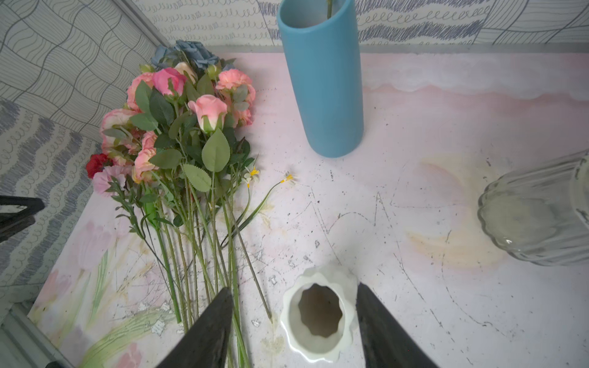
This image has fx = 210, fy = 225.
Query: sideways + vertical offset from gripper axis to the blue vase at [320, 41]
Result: 2.3 cm right / 10.9 cm up
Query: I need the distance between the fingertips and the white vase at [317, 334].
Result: 7.6 cm
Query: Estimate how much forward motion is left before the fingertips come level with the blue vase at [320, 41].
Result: 15.2 cm
